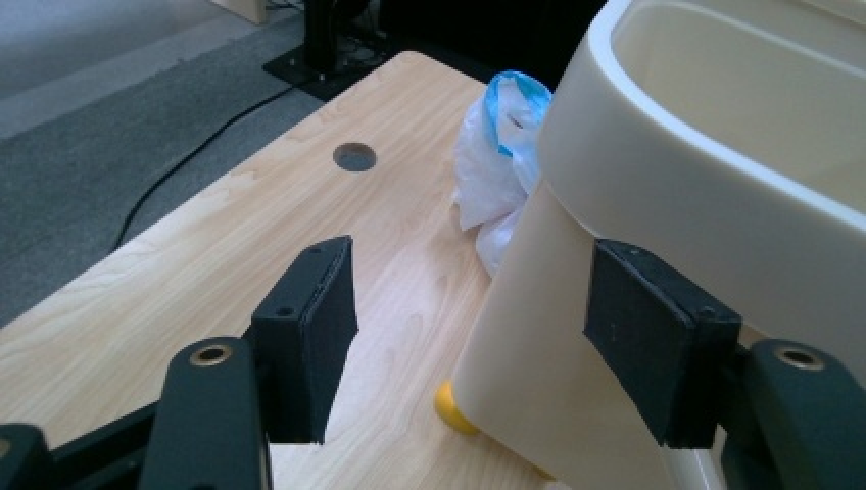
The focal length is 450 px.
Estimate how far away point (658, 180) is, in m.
0.100
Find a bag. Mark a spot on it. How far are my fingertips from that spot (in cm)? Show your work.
Where the fingertips would meet: at (470, 274), depth ~ 11.4 cm
Bag: at (491, 174), depth ~ 40.5 cm
Forward = object depth - fingertip depth = 40.5 - 11.4 = 29.1 cm
Right of the fingertips ~ 4.4 cm
Down from the fingertips ~ -7.2 cm
Distance = sqrt(forward**2 + right**2 + down**2) = sqrt(29.1**2 + 4.4**2 + (-7.2)**2) = 30.3 cm
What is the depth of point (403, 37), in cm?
162.4
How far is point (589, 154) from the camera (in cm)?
11.1
